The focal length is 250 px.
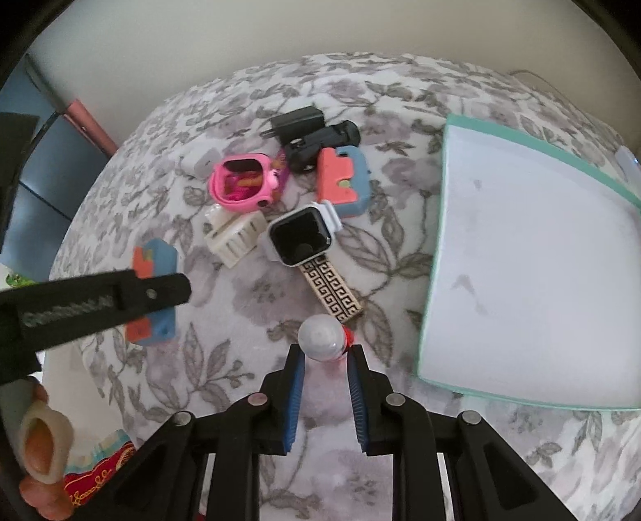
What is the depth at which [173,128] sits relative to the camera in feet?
1.356

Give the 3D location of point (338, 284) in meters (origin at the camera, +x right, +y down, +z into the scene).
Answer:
(0.012, 0.015, 0.159)

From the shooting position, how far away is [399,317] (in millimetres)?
154

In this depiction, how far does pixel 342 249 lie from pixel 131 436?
281 mm

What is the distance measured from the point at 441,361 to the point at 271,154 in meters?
0.254

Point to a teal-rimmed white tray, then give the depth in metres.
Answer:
[536,283], 0.132 metres

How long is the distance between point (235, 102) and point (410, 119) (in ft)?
1.033

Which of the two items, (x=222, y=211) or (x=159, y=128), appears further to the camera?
(x=159, y=128)

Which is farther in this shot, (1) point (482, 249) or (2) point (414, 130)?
(2) point (414, 130)

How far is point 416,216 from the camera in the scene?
7.19 inches

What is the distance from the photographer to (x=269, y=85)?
1.201 ft

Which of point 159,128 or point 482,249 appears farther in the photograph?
point 159,128

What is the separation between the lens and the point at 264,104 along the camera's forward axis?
0.302 meters

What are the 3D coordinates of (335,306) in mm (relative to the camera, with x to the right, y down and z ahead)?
(9, 28, 153)

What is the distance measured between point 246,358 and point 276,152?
211mm

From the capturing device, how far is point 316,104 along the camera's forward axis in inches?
11.15

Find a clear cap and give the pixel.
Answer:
(322, 339)

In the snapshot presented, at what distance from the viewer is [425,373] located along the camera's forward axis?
133 millimetres

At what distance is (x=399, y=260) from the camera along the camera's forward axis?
6.74 inches
